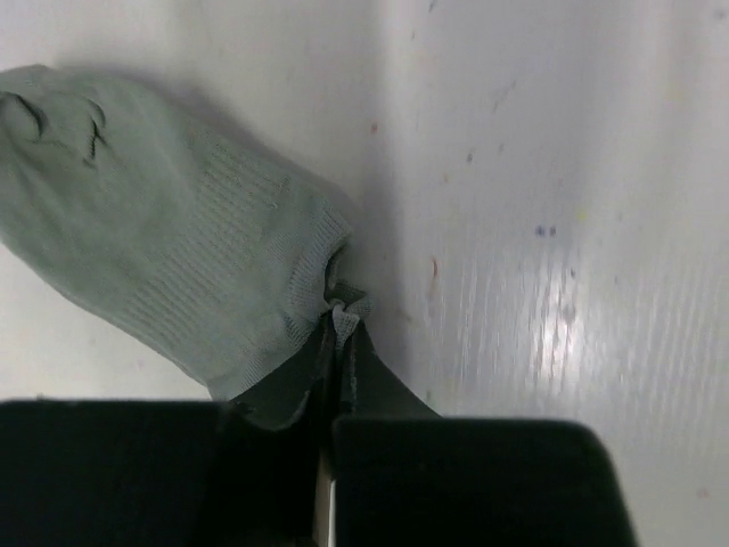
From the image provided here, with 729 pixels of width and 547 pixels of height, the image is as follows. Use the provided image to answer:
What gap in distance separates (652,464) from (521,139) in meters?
0.114

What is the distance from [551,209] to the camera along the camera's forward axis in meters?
0.136

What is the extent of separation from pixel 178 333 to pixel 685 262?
6.43 inches

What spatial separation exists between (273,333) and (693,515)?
15.1 cm

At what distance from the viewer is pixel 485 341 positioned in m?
0.146

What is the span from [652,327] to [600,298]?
0.060 ft

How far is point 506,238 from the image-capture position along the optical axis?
0.139m

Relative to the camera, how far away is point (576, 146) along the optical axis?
132 mm

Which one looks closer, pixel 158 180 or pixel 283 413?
pixel 283 413

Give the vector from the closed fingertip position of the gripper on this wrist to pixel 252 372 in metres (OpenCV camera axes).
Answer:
(-0.032, 0.015, 0.002)

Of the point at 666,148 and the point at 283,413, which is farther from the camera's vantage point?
the point at 666,148

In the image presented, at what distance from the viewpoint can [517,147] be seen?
134 mm

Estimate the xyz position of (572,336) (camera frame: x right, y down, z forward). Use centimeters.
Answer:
(6.7, 1.9, 14.1)

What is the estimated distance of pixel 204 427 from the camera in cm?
3.2

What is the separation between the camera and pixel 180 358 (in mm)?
155

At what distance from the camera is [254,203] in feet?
0.468

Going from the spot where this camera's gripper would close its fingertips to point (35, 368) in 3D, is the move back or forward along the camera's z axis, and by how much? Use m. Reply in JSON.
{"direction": "forward", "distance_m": 0.024}

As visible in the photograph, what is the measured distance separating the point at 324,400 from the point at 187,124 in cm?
10.2

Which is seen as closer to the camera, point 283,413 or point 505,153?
point 283,413

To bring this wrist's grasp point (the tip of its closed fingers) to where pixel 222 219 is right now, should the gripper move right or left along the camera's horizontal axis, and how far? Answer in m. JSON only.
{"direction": "left", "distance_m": 0.039}

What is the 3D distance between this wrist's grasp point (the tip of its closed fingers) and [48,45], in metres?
0.139

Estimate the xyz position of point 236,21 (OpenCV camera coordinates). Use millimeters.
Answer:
(-40, -80, 139)

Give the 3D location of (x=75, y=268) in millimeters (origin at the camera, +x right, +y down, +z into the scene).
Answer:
(-98, -3, 151)

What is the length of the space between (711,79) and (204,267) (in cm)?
16.1

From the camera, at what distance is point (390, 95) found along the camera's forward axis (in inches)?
5.38
